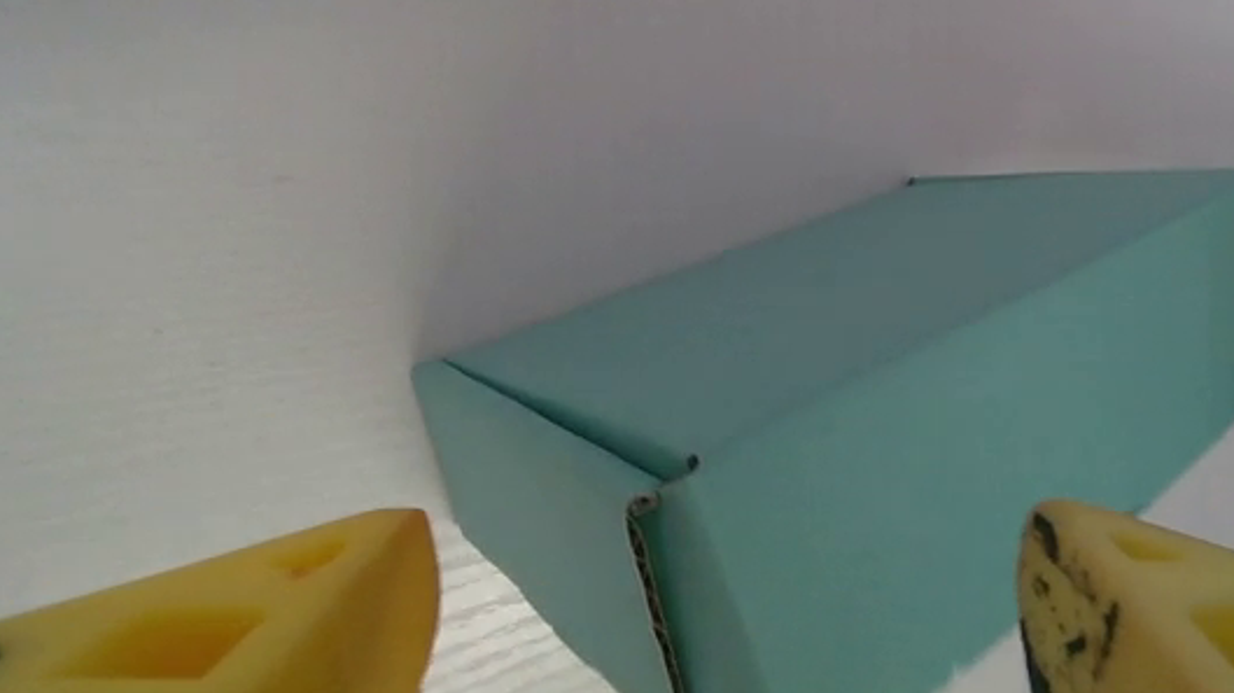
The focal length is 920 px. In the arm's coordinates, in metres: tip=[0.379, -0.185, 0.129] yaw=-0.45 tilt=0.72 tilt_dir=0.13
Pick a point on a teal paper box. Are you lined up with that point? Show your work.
Teal paper box: pixel (756, 474)
Where the gripper would land if lowered straight down: (610, 474)
Gap right in the picture ~ 0.015 m
Gap up in the picture ~ 0.001 m
Picture right, in the arm's axes = (cos(yaw), sin(yaw)) = (cos(-0.45), sin(-0.45)) = (0.900, -0.435)
Picture up, in the arm's axes = (-sin(yaw), cos(yaw)) = (0.435, 0.900)
Move = gap right * picture right + gap up * picture up = 0.015 * (0.900, -0.435) + 0.001 * (0.435, 0.900) = (0.014, -0.006) m
Target = tip + move = (0.379, -0.185) + (0.014, -0.006) = (0.393, -0.191) m
Distance to move = sqrt(0.014**2 + (-0.006)**2) = 0.015 m
Lined up (within 0.02 m)? 0.015 < 0.02, so yes
